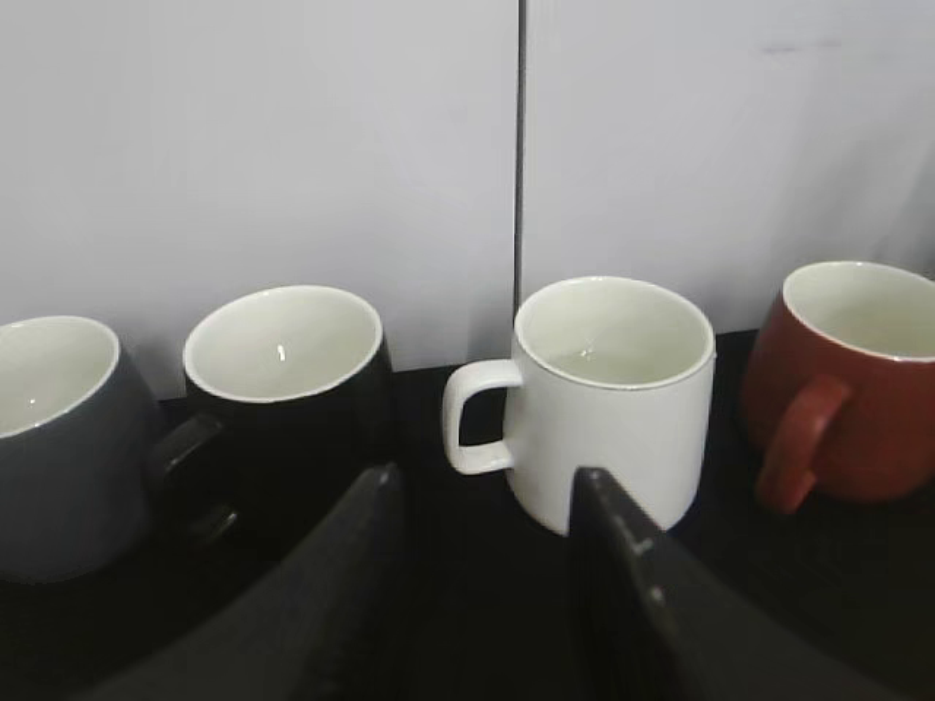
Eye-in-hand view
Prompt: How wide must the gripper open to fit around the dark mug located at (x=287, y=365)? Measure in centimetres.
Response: 8.3

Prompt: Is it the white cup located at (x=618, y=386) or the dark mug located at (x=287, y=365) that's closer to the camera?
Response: white cup

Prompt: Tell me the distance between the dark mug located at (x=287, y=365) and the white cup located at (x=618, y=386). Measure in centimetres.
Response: 16.0

